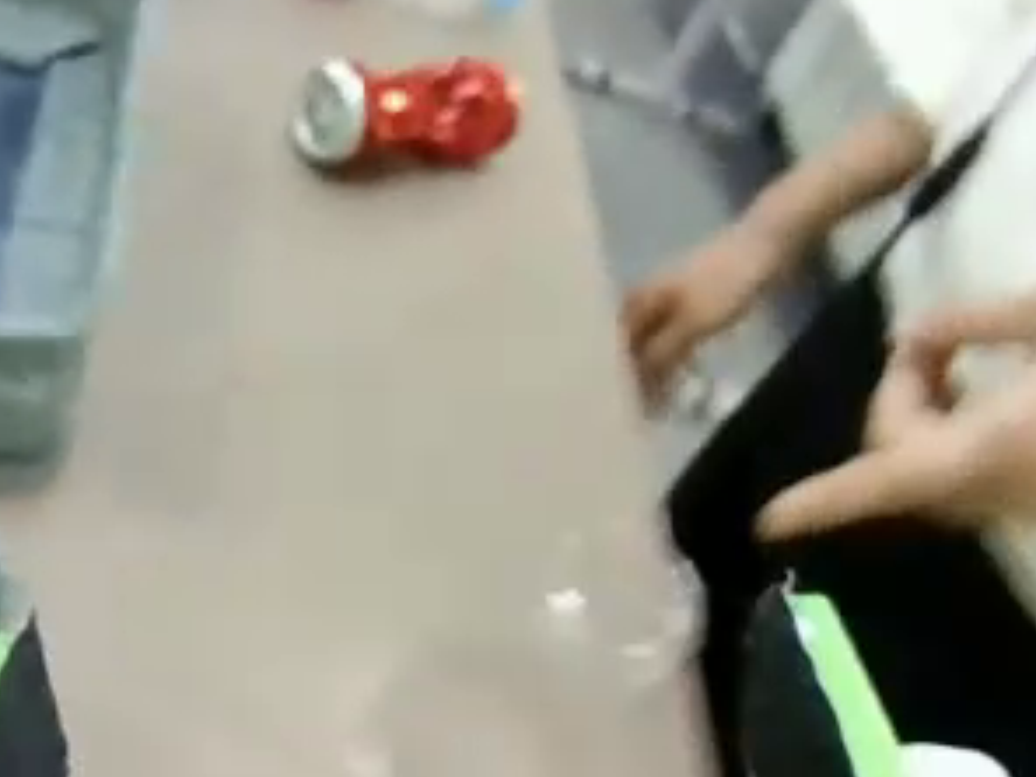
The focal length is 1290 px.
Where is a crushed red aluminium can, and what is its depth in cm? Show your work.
Position in the image: (449, 113)
Edges: (406, 71), (406, 162)
Size in pixels = 162 - 71 = 91 px
Real size ≈ 4.9 cm
Distance = focal length · real size / size in pixels = 1290 · 4.9 / 91 = 69.5 cm
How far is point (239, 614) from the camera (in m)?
0.455
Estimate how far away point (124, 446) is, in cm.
49.0
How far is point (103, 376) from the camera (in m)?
0.511
